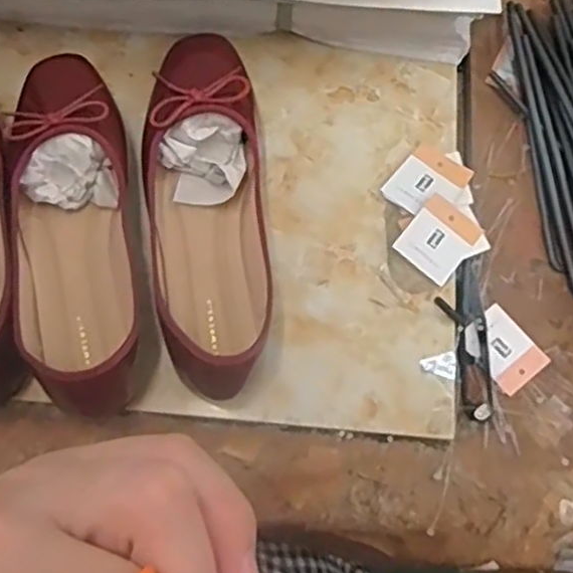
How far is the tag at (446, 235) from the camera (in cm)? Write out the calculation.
Edge pixels: (426, 200), (486, 250)
Physical size across the view ~ 5.4 cm
Apparent size = sqrt((486 - 426)**2 + (250 - 200)**2) = 78 px
Focal length ~ 720 px
Distance = focal length * physical size / apparent size = 720 * 5.4 / 78 = 49.8 cm
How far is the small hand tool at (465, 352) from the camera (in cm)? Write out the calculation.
Edge pixels: (461, 263), (483, 423)
Physical size across the view ~ 10.8 cm
Apparent size = sqrt((483 - 461)**2 + (423 - 263)**2) = 162 px
Distance = focal length * physical size / apparent size = 720 * 10.8 / 162 = 48.0 cm
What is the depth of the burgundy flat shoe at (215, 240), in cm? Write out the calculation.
Edge pixels: (192, 34), (225, 401)
Physical size across the view ~ 24.8 cm
Apparent size = sqrt((225 - 192)**2 + (401 - 34)**2) = 368 px
Distance = focal length * physical size / apparent size = 720 * 24.8 / 368 = 48.5 cm
